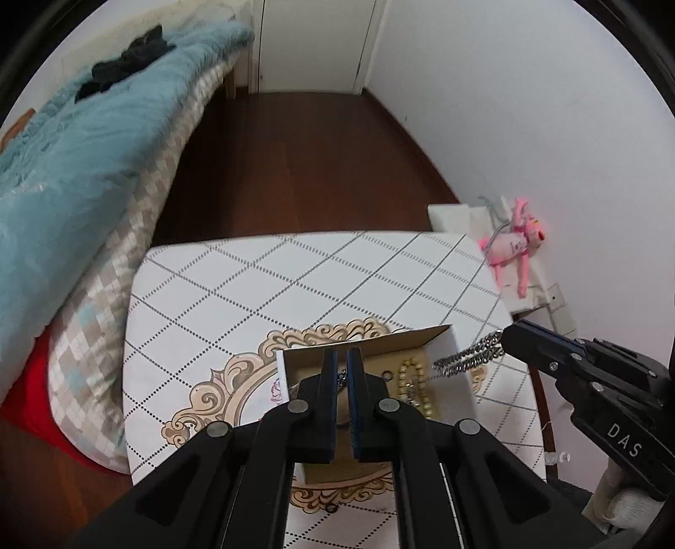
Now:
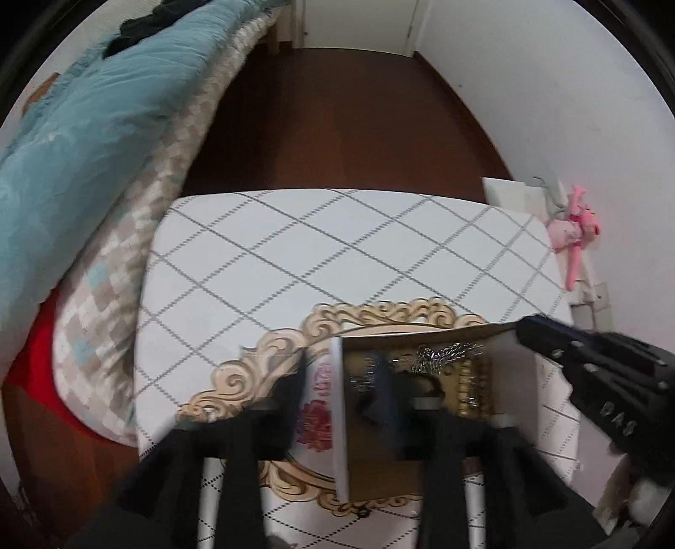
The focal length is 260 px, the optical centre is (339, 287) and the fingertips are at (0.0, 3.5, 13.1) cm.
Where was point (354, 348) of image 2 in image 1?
[302, 365]
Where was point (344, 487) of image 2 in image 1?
[304, 483]
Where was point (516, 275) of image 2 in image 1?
[447, 290]
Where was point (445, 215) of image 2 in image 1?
[377, 246]
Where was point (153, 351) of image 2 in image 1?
[138, 378]
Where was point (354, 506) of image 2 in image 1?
[321, 502]
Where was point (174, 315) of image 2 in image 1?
[154, 347]
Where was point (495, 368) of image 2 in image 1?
[430, 372]
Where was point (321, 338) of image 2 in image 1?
[274, 358]
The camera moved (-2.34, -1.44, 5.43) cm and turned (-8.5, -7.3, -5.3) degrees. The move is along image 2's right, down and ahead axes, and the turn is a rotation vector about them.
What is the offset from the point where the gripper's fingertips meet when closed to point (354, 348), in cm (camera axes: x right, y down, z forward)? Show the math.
Match in image 1: (302, 365)
Lens distortion: too large to triangulate
Depth: about 20.9 cm
Right of the camera = (x - centre x) * depth / focal length = (354 - 339) * 20.9 / 260 = 1.2 cm
Down from the camera = (y - centre y) * depth / focal length = (348 - 287) * 20.9 / 260 = 4.9 cm
From the fingertips = (right, down, depth) - fingertips = (1.2, 4.9, 20.9) - (0.0, 3.5, 13.1) = (1.2, 1.4, 7.8) cm
If I closed now, would that point be between the fingertips? no
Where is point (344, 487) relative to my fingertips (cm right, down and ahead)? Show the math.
Match in image 1: (304, 483)
Lens distortion: too large to triangulate
Depth: about 12.7 cm
Right of the camera: about 0.3 cm
Down from the camera: about 12.6 cm
From the fingertips = (right, down, depth) - fingertips = (0.3, 12.6, 12.7) - (0.0, 3.5, 13.1) = (0.3, 9.1, -0.4) cm
If I closed now, would that point be between the fingertips? no
